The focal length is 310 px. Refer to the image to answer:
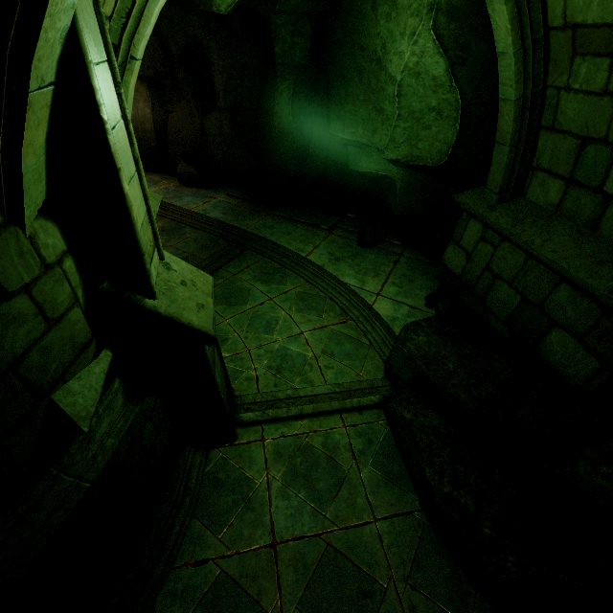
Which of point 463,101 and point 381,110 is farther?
point 381,110

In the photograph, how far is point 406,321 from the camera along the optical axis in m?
6.09

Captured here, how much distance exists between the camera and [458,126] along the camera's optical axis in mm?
5168

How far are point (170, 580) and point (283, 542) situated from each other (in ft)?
3.82

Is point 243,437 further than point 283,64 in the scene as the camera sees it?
No

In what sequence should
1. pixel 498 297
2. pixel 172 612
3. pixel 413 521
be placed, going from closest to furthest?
pixel 172 612, pixel 413 521, pixel 498 297

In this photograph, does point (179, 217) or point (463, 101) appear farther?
point (179, 217)

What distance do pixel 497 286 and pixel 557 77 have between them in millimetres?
3162

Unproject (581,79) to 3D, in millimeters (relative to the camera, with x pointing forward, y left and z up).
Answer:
(3795, -3410, 2817)

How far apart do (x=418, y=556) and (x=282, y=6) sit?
29.2 ft

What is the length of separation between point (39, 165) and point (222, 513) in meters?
3.75

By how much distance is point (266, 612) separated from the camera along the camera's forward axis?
2988mm

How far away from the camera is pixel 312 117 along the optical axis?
8.61m

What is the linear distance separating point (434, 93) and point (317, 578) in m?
6.91

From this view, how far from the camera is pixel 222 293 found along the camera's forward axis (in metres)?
6.70

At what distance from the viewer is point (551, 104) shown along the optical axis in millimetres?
4344

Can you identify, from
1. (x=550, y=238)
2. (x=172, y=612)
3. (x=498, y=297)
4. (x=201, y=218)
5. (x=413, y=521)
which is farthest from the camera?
(x=201, y=218)

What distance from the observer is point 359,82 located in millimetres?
6367

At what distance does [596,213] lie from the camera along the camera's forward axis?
14.0 feet

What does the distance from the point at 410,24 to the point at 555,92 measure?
222 centimetres

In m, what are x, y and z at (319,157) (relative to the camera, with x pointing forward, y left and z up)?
(9.48, -0.40, 4.61)

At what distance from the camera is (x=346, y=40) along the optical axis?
20.3ft

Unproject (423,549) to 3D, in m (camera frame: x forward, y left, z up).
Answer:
(3.48, -1.33, -2.76)
